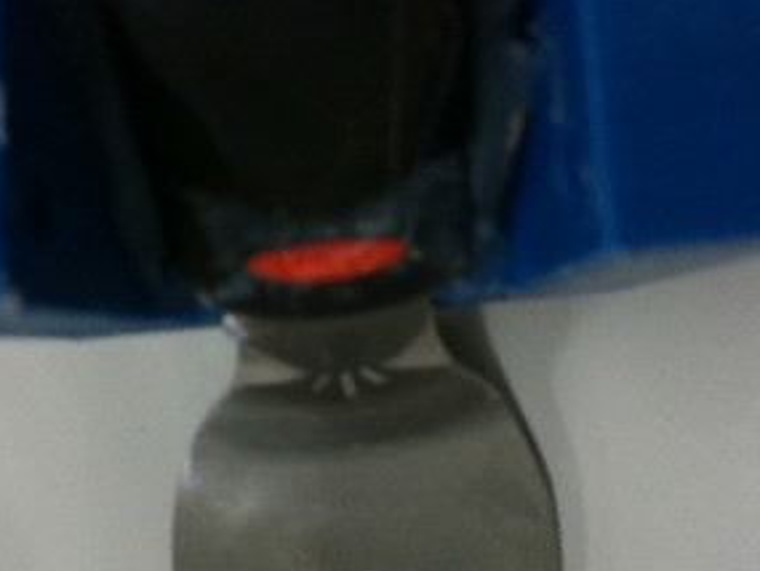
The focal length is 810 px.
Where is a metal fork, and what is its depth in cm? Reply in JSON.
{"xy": [366, 470], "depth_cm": 8.4}
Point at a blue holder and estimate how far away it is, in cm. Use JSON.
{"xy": [628, 129], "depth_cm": 3.5}
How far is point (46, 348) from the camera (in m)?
0.088
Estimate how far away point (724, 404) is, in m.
0.091
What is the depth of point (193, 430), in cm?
9.1
